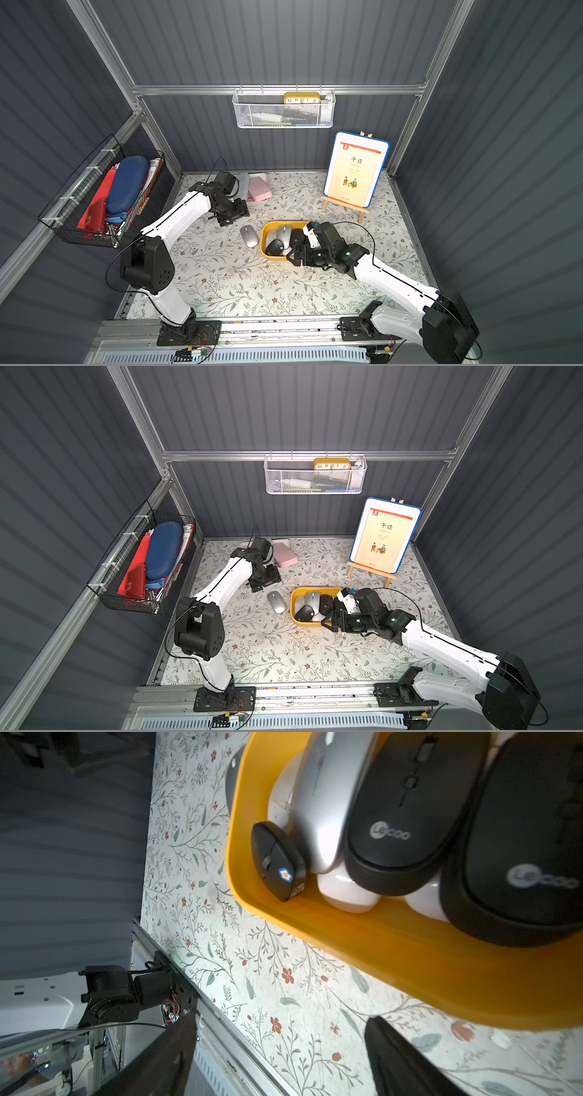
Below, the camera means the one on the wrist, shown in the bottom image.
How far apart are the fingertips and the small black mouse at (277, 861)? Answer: About 103 mm from the small black mouse at (277, 861).
